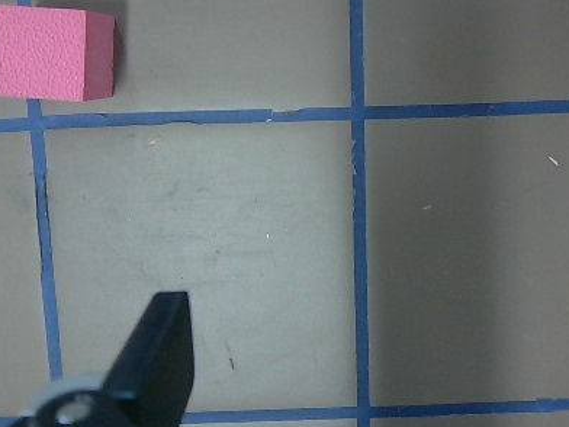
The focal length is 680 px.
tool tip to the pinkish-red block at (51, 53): 359 millimeters
